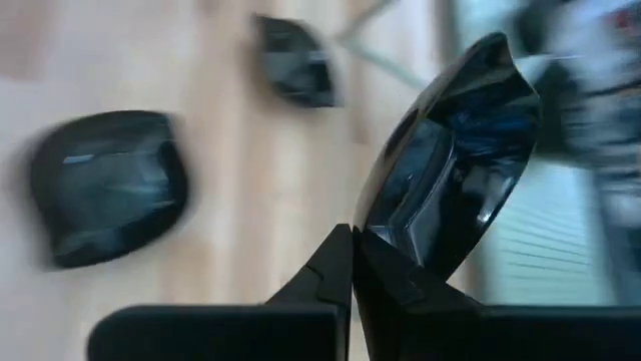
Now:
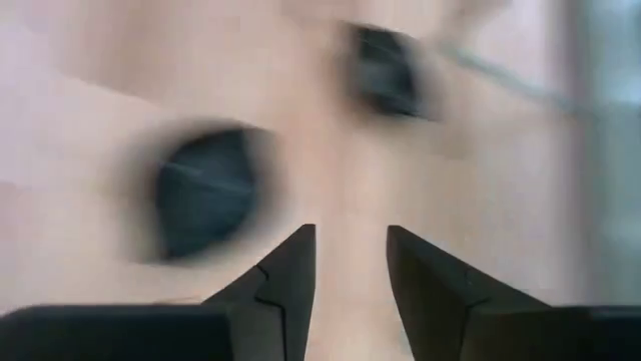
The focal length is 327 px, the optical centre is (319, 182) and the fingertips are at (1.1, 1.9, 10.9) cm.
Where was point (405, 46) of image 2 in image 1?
[310, 38]
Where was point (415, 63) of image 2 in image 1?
[320, 54]
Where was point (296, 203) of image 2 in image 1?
[218, 189]
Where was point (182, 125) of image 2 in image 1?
[92, 113]
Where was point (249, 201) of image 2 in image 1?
[172, 188]
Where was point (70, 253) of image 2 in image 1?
out of view
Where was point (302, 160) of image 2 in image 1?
[220, 147]
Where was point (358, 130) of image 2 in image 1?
[269, 118]
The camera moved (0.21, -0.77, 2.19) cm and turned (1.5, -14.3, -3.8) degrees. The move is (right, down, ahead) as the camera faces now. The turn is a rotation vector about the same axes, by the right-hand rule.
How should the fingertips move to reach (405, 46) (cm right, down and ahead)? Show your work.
In image 1: (310, 38)
Lens distortion: small
Without the rotation = (310, 38) rotated by (-1.5, 14.3, 3.8) degrees = (402, 47)
Disparity in x = 402 - 405 = -3 px, too small to triangulate
Depth by eye ≈ 30.5 cm
Right of the camera = (x - centre x) · depth / focal length = (405 - 319) · 30.5 / 327 = 8.0 cm
Down from the camera = (y - centre y) · depth / focal length = (46 - 182) · 30.5 / 327 = -12.7 cm
Offset = (right, down, depth) - fingertips = (8.0, -12.7, 30.5) - (1.1, 1.9, 10.9) = (6.9, -14.6, 19.6) cm
Between the fingers? no
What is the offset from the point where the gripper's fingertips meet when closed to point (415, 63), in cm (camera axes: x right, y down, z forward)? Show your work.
In image 1: (320, 54)
Lens distortion: small
Without the rotation = (320, 54) rotated by (-1.5, 14.3, 3.8) degrees = (412, 63)
Disparity in x = 412 - 415 = -3 px, too small to triangulate
Depth by eye ≈ 30.8 cm
Right of the camera = (x - centre x) · depth / focal length = (415 - 319) · 30.8 / 327 = 9.0 cm
Down from the camera = (y - centre y) · depth / focal length = (63 - 182) · 30.8 / 327 = -11.2 cm
Offset = (right, down, depth) - fingertips = (9.0, -11.2, 30.8) - (1.1, 1.9, 10.9) = (7.9, -13.1, 19.9) cm
Between the fingers? no
